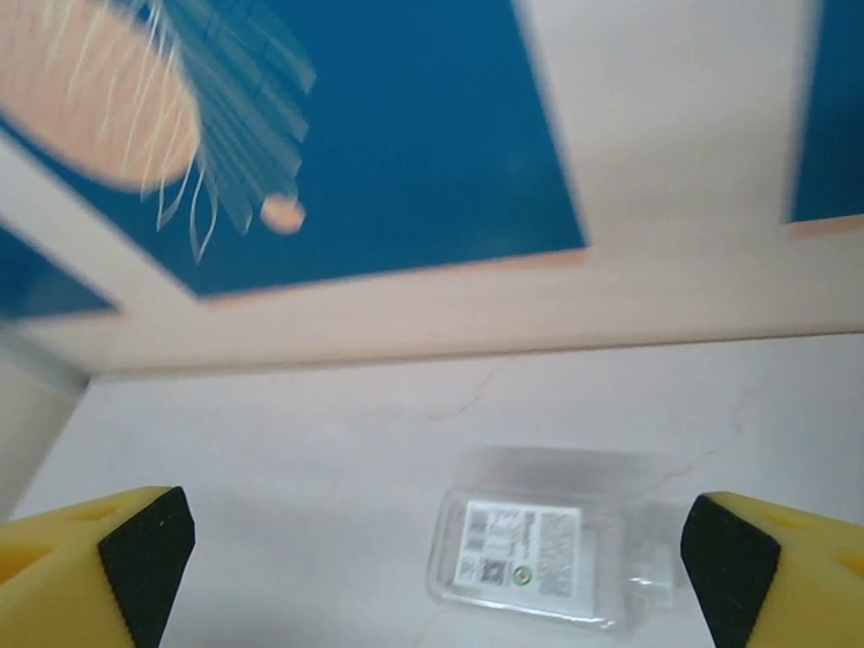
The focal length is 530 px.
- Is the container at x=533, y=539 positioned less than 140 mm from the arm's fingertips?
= no
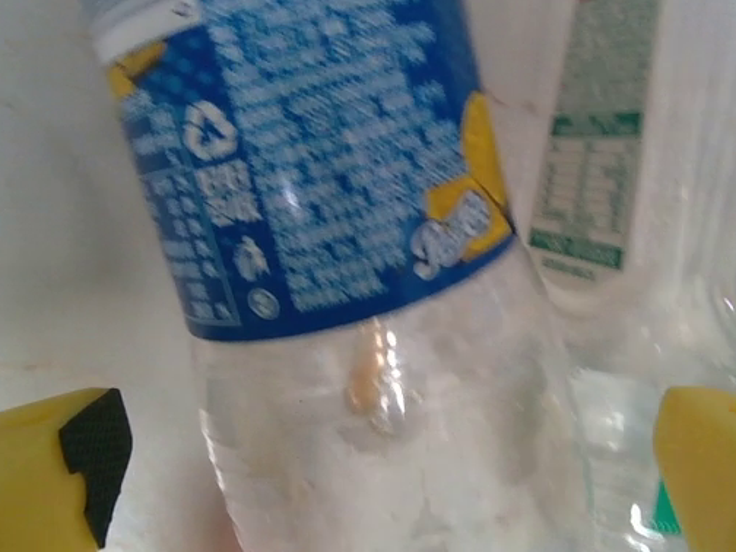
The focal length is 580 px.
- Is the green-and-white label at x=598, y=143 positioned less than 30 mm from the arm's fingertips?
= no
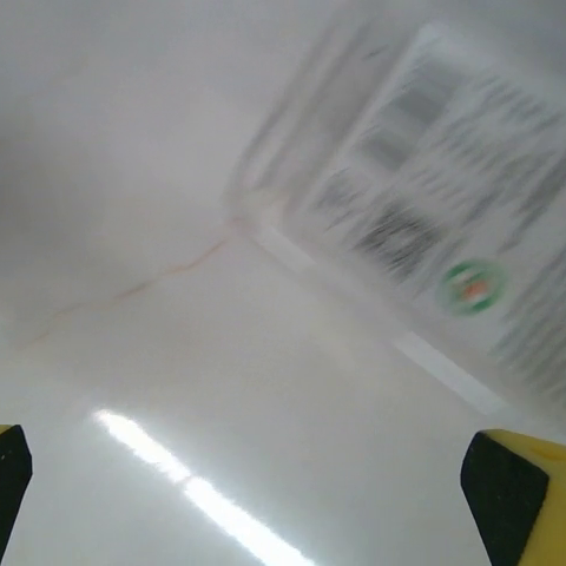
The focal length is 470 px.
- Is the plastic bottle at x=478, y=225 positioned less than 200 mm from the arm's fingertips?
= yes
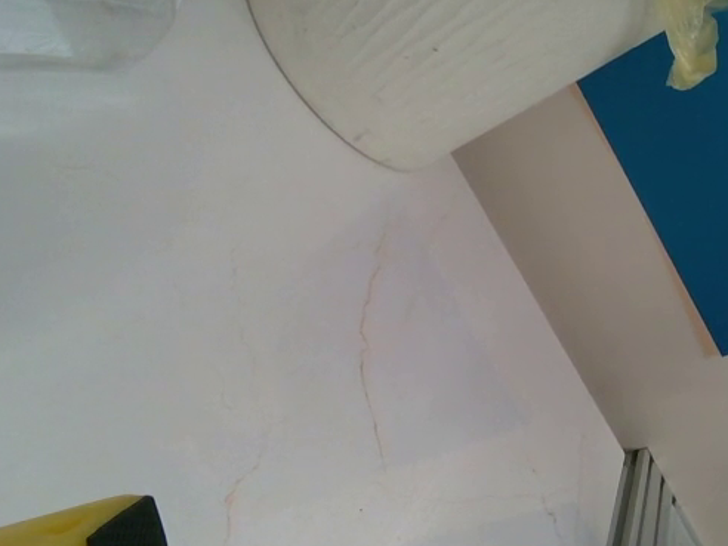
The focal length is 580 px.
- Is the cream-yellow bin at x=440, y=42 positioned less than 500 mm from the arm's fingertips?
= yes
